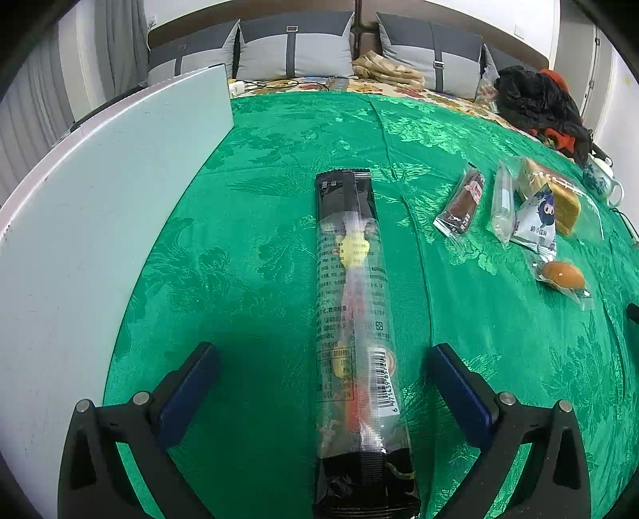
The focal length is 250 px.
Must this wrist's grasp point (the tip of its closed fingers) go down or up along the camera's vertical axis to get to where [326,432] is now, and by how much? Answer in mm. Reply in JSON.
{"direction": "down", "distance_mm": 28}

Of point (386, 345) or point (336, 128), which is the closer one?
point (386, 345)

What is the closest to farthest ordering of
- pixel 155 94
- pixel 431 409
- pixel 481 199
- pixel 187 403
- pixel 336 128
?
pixel 187 403
pixel 431 409
pixel 155 94
pixel 481 199
pixel 336 128

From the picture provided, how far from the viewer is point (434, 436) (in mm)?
86

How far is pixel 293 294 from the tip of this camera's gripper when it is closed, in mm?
28

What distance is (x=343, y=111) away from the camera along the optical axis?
318mm

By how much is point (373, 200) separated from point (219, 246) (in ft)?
0.367

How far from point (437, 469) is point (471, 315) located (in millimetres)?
86

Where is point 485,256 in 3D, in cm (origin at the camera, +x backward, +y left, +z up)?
(-14.8, -11.6, 1.3)

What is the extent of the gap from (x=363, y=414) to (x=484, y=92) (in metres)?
1.429

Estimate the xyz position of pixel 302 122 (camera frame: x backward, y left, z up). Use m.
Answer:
(-0.285, 0.026, 0.203)

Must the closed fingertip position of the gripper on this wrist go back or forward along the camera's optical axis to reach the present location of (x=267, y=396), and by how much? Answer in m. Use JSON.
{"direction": "back", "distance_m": 0.031}

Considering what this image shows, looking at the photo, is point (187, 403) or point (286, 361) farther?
point (286, 361)

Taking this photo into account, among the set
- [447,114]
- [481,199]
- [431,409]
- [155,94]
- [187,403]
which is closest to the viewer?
[187,403]

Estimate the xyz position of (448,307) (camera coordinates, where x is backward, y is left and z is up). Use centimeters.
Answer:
(-12.6, -7.2, -1.9)

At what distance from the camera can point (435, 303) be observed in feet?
0.419

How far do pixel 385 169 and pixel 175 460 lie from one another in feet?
0.864

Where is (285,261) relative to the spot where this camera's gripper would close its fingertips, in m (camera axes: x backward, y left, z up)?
(-0.014, 0.022, 0.042)

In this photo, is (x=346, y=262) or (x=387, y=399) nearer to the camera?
(x=387, y=399)

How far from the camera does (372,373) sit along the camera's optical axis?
93 millimetres

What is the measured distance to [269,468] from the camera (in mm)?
80

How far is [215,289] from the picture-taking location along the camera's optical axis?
13.3 centimetres

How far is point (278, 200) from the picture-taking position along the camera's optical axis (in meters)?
0.180

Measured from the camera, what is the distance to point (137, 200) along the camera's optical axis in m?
0.128

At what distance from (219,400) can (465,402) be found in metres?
0.104

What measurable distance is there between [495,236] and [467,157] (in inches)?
5.84

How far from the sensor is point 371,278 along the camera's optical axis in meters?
0.125
